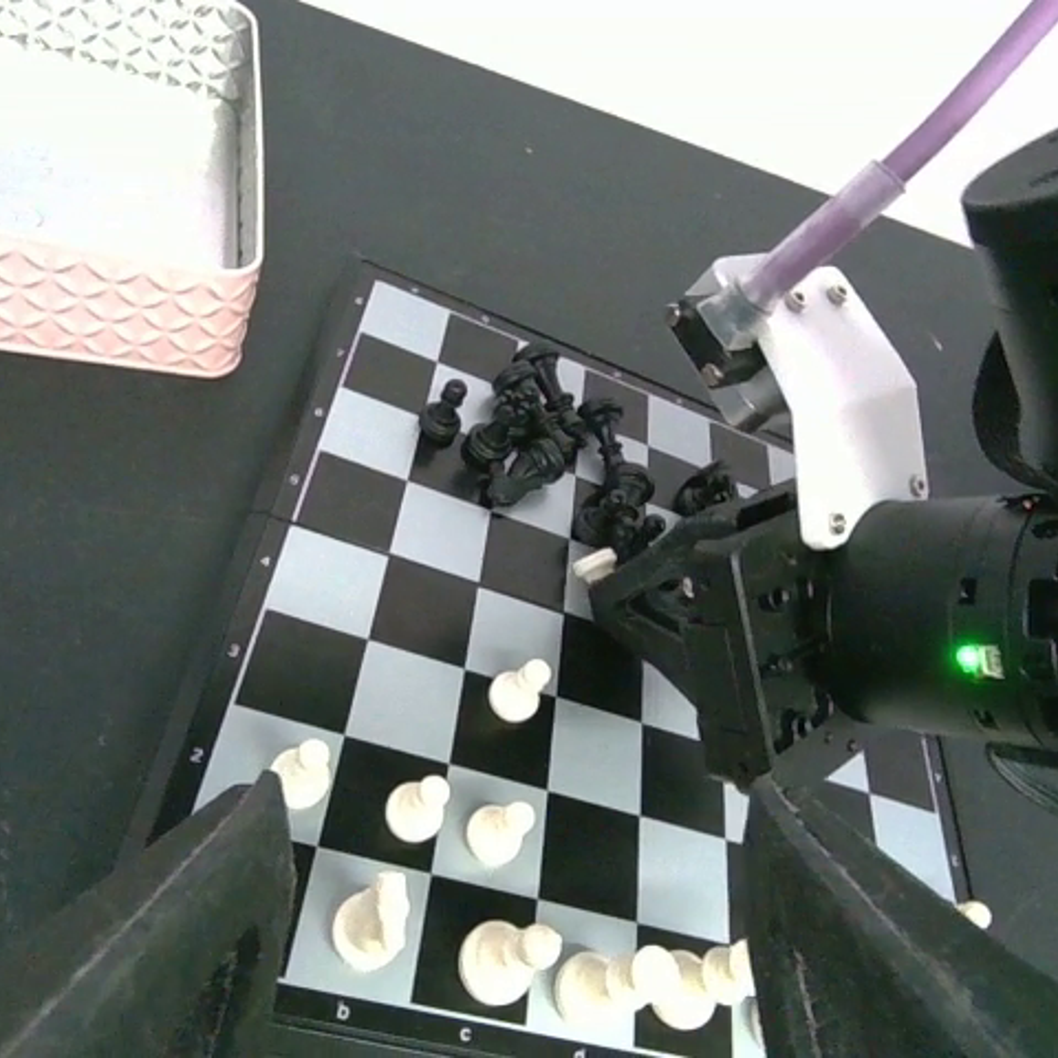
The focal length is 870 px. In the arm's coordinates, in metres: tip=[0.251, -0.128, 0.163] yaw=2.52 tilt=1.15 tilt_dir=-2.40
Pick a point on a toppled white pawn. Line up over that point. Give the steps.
Toppled white pawn: pixel (371, 920)
Spot straight below the gripper: (264, 1015)
Offset right in the picture ≈ 0.019 m
Offset up in the picture ≈ 0.021 m
Picture right, in the arm's axes = (cos(yaw), sin(yaw)) = (cos(2.52), sin(2.52)) = (-0.813, 0.582)
Picture up, in the arm's axes = (-sin(yaw), cos(yaw)) = (-0.582, -0.813)
Move = offset right * picture right + offset up * picture up = 0.019 * (-0.813, 0.582) + 0.021 * (-0.582, -0.813) = (-0.028, -0.006) m
Goal = tip + move = (0.251, -0.128) + (-0.028, -0.006) = (0.223, -0.134) m
Length of the move = sqrt((-0.028)^2 + (-0.006)^2) = 0.029 m
Lined up to begin with (within 0.02 m)? 0.029 >= 0.02, so no
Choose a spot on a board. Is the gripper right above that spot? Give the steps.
Board: pixel (391, 596)
Spot straight below the gripper: (264, 1015)
Offset right in the picture ≈ 0.017 m
Offset up in the picture ≈ 0.119 m
Picture right, in the arm's axes = (cos(yaw), sin(yaw)) = (cos(2.52), sin(2.52)) = (-0.813, 0.582)
Picture up, in the arm's axes = (-sin(yaw), cos(yaw)) = (-0.582, -0.813)
Move = offset right * picture right + offset up * picture up = 0.017 * (-0.813, 0.582) + 0.119 * (-0.582, -0.813) = (-0.083, -0.087) m
Goal = tip + move = (0.251, -0.128) + (-0.083, -0.087) = (0.168, -0.215) m
Length of the move = sqrt((-0.083)^2 + (-0.087)^2) = 0.120 m
Lined up (within 0.02 m)? 0.120 >= 0.02, so no
